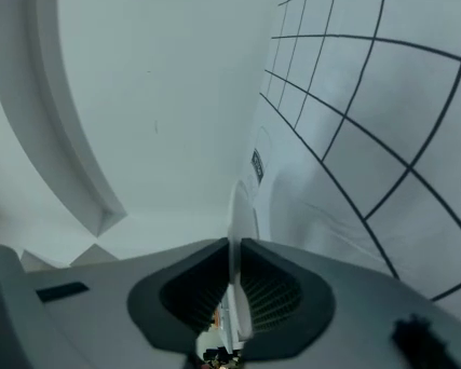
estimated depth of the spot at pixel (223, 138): 20 in
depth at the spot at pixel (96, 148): 19 in
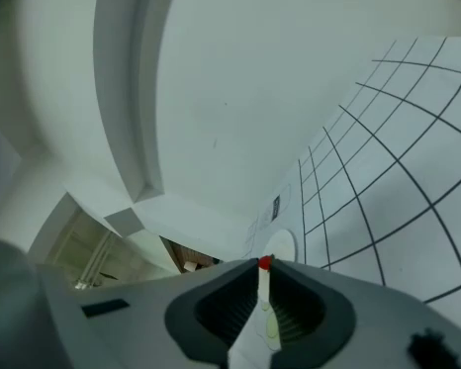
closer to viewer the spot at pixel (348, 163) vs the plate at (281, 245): the spot at pixel (348, 163)
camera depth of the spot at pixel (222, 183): 28 in
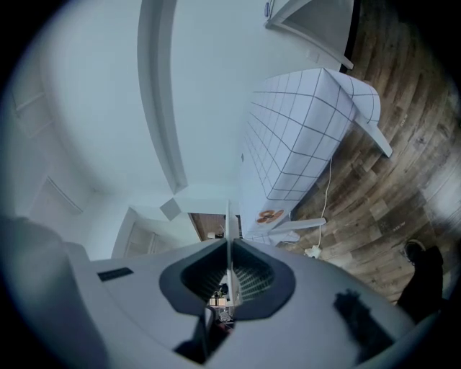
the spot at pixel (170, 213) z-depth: 47 in
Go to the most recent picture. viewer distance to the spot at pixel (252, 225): 19 in
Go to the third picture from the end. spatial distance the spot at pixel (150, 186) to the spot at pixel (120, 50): 20 in
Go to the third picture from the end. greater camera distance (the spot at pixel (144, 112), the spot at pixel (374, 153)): the spot at pixel (144, 112)
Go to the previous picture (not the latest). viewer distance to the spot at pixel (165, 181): 34 in
